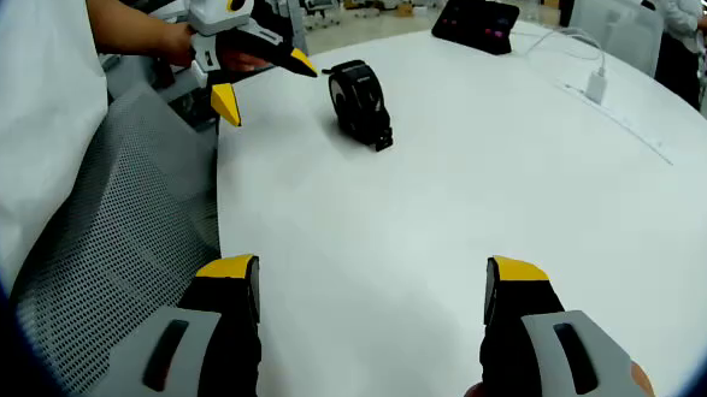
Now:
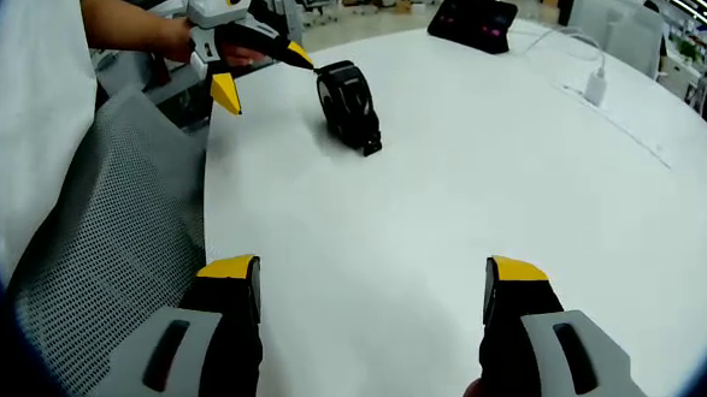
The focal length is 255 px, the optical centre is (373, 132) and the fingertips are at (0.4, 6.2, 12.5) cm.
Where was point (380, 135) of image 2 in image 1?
[391, 131]
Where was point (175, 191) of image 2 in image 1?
[187, 189]
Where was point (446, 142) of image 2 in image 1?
[453, 139]
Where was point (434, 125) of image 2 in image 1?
[441, 123]
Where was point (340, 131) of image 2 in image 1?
[352, 128]
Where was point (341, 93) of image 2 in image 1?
[354, 90]
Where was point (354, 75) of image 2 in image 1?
[366, 73]
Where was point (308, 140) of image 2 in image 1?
[319, 138]
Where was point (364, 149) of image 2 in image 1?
[376, 145]
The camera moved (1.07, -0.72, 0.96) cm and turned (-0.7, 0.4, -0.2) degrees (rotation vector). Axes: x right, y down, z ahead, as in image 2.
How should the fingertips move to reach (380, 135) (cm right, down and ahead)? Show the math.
Same point in image 1: (391, 131)
Lens distortion: small
With the camera's turn undone = (391, 131) rotated by (0.7, -0.4, 0.2) degrees = (389, 128)
Parallax in x = 389 - 380 = 9 px, too small to triangulate
Depth by eye ≈ 29.2 cm
Right of the camera = (x - centre x) · depth / focal length = (380 - 373) · 29.2 / 255 = 0.8 cm
Down from the camera = (y - centre y) · depth / focal length = (135 - 132) · 29.2 / 255 = 0.3 cm
Offset = (right, down, depth) - fingertips = (0.8, 0.3, 29.2) - (0.4, 6.2, 12.5) = (0.4, -5.9, 16.7) cm
If I closed now, would that point be between the fingertips? no
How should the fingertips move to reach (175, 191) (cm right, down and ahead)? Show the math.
Same point in image 1: (187, 189)
Lens distortion: too large to triangulate
Depth by eye ≈ 22.5 cm
Right of the camera ≈ -23.0 cm
Down from the camera ≈ 6.9 cm
Offset = (right, down, depth) - fingertips = (-23.0, 6.9, 22.5) - (0.4, 6.2, 12.5) = (-23.4, 0.7, 10.0) cm
If I closed now, would that point be between the fingertips? no
